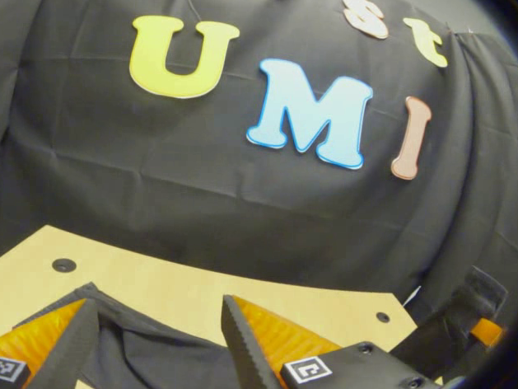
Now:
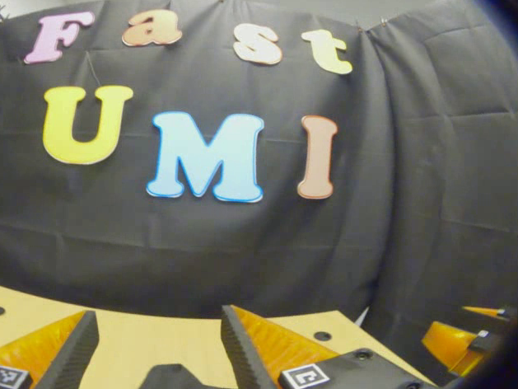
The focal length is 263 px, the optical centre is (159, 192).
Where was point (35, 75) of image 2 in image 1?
[119, 3]
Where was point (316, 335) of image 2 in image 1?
[377, 315]
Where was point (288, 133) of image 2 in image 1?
[392, 108]
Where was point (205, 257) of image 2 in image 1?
[296, 218]
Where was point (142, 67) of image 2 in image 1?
[247, 11]
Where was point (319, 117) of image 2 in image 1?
[419, 101]
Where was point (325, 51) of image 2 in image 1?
[425, 41]
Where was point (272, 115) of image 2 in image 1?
[378, 87]
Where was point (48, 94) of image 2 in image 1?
[137, 21]
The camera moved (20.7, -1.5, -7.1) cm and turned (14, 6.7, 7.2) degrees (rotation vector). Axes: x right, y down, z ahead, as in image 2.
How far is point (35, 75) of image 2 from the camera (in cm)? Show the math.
In image 1: (119, 3)
Lens distortion: too large to triangulate
Depth by eye ≈ 92.9 cm
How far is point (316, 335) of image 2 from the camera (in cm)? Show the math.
In image 1: (377, 315)
Lens distortion: too large to triangulate
Depth by eye ≈ 55.0 cm
